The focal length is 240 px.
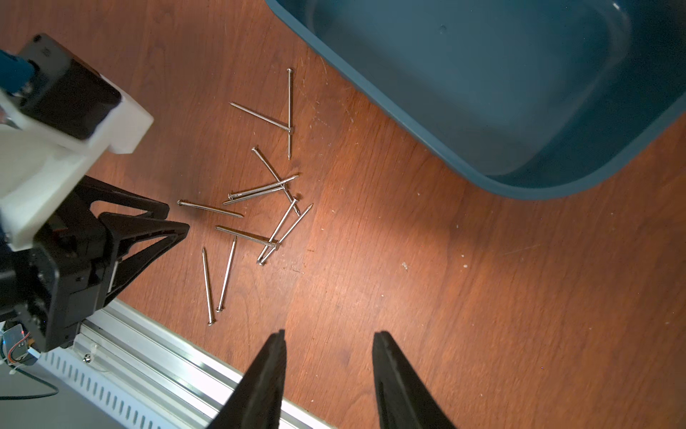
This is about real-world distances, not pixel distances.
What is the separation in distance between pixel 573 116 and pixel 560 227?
71mm

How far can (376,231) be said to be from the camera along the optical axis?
0.674 ft

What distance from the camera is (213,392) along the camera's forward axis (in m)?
0.250

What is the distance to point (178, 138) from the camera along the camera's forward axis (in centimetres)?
24.6

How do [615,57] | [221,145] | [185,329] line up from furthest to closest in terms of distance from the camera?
[185,329] > [221,145] > [615,57]

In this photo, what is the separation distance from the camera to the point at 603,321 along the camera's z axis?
0.170 m

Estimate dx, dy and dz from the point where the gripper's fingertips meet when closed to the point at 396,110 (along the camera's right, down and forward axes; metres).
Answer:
(0.034, -0.103, 0.038)

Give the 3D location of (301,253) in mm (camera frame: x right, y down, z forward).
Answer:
(-31, 35, 222)

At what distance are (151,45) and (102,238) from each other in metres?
0.206

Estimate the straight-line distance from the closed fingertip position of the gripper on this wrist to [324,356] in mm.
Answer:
146

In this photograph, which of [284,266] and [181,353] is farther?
[181,353]

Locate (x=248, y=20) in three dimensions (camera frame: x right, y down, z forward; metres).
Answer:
(-0.080, -0.166, 0.223)

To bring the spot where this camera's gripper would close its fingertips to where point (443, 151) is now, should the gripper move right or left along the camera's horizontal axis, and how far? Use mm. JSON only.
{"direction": "right", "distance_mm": 58}

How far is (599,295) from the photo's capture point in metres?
0.170

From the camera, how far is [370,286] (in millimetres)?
208

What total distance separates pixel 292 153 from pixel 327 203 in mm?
53

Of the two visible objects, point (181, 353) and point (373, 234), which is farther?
point (181, 353)

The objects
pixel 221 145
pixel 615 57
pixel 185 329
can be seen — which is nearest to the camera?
pixel 615 57

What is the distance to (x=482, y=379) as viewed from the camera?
0.627ft

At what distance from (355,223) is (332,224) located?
0.83 inches

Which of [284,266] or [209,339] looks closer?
[284,266]

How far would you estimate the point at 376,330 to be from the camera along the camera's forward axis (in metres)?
0.209

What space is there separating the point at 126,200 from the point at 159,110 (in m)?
0.102

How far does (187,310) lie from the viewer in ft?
0.834

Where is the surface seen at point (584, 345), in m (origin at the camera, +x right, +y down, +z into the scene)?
(0.181, 0.090, 0.174)

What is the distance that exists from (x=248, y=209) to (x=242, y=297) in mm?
82

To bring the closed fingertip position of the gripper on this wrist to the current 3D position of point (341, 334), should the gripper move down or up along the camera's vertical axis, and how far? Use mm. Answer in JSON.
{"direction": "down", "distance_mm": 52}
